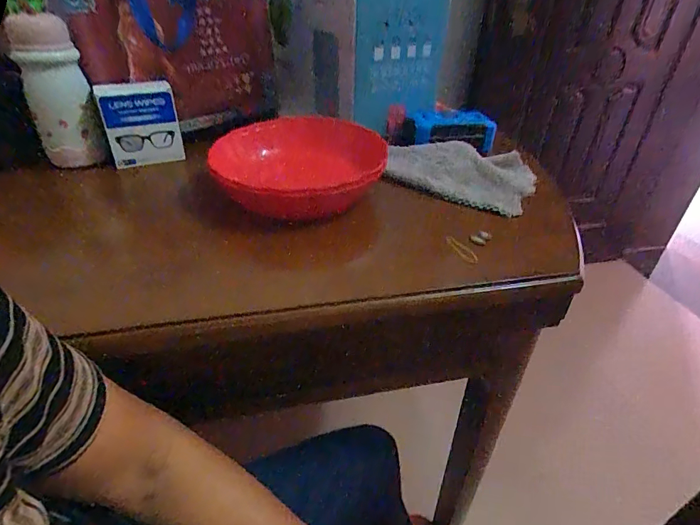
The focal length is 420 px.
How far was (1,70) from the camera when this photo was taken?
20.54 inches

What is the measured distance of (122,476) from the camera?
1.032 ft

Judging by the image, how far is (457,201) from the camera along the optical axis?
1.808 ft

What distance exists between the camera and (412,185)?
0.57 meters

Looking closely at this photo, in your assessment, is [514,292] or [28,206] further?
[28,206]

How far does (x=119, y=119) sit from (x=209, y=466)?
1.512 feet

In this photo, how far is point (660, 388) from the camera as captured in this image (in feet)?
5.32

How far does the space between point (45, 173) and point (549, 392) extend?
1.96m

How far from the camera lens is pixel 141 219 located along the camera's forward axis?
2.043 ft

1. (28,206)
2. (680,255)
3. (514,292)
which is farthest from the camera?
(680,255)

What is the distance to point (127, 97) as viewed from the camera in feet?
1.81

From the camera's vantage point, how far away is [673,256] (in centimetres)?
167.1

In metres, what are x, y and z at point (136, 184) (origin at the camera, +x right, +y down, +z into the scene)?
(-0.308, -0.112, 0.606)

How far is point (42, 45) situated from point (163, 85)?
0.14m

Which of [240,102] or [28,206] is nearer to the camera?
[28,206]

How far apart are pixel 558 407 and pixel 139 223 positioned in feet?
6.07

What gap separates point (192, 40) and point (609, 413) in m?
1.92

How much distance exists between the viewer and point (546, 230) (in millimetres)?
570

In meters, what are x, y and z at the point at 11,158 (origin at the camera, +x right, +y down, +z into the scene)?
(-0.445, -0.136, 0.553)

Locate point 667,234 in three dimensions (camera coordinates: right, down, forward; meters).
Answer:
(1.227, -0.109, 1.626)

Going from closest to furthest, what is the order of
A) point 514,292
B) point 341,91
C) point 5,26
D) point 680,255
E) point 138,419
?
1. point 138,419
2. point 514,292
3. point 5,26
4. point 341,91
5. point 680,255

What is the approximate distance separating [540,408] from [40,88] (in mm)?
1992
